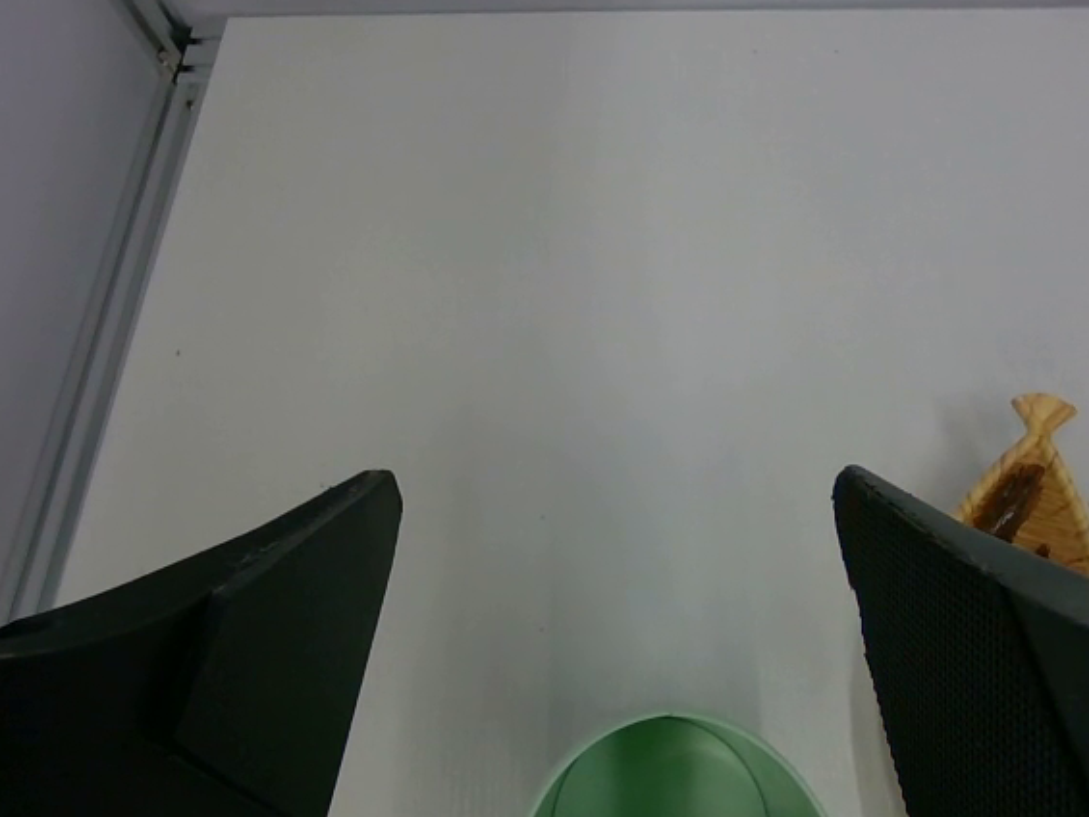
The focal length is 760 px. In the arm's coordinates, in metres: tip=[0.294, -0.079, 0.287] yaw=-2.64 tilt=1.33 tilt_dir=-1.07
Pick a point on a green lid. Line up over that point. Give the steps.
Green lid: at (665, 783)
Where the gripper would land: (620, 655)
Gap right in the image ~ 0.022 m
Gap up in the image ~ -0.060 m
Image right, in the arm's axes = (cos(yaw), sin(yaw)) = (cos(-2.64), sin(-2.64)) = (-0.877, -0.481)
Image up, in the arm's axes = (-sin(yaw), cos(yaw)) = (0.481, -0.877)
Move = gap right * image right + gap up * image up = 0.022 * (-0.877, -0.481) + (-0.060) * (0.481, -0.877) = (-0.048, 0.042) m
New position = tip + move = (0.294, -0.079) + (-0.048, 0.042) = (0.246, -0.037) m
Length of the move = sqrt((-0.048)**2 + 0.042**2) = 0.064 m
Lined up already (within 0.02 m)? 0.064 >= 0.02, so no
